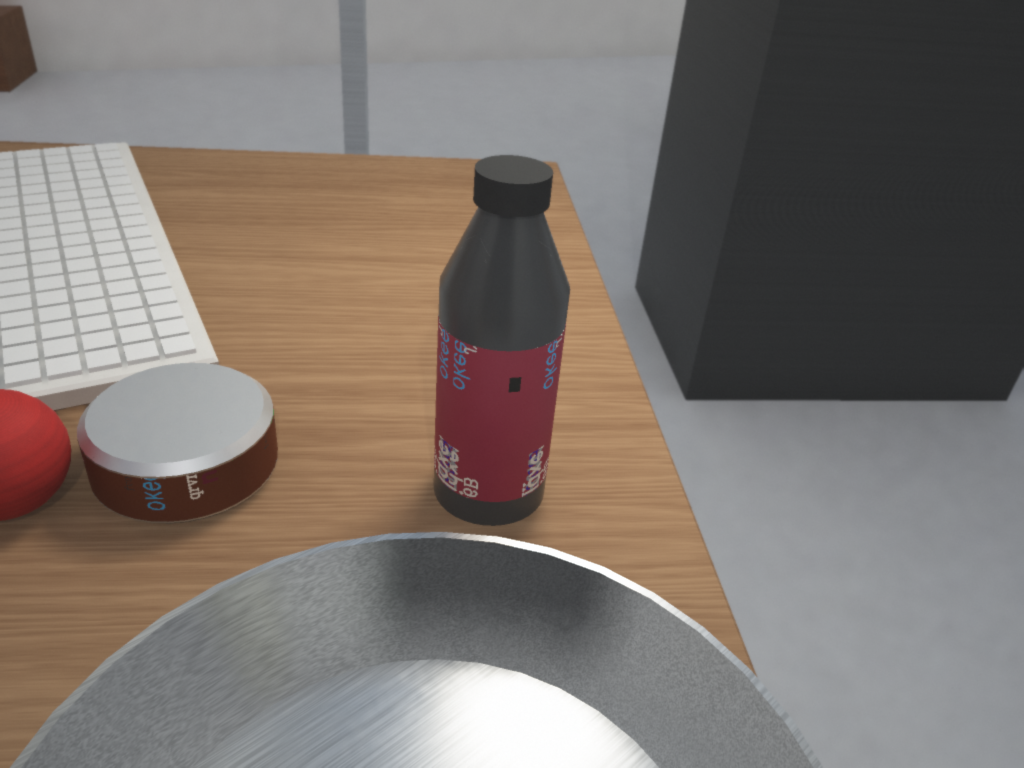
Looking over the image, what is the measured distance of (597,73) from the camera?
3482 mm

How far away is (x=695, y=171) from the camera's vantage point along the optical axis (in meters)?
1.538

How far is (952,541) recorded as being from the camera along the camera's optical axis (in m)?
1.329

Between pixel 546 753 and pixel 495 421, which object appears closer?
pixel 546 753

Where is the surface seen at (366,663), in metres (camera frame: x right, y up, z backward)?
(-0.055, -0.105, -0.318)

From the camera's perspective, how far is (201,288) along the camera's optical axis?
549 mm

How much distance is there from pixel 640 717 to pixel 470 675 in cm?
6.5

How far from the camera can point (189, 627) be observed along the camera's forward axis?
0.284 m

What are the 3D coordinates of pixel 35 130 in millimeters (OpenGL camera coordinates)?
(-1401, 745, -2484)

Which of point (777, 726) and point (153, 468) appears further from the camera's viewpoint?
point (153, 468)

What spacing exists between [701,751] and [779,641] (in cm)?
93.5

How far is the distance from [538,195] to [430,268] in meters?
0.289

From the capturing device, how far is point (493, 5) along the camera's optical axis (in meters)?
3.409

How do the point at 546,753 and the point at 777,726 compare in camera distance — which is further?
the point at 546,753

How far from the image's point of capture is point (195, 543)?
1.209 feet

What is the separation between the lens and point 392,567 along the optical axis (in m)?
0.318

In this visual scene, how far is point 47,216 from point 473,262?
0.402 meters
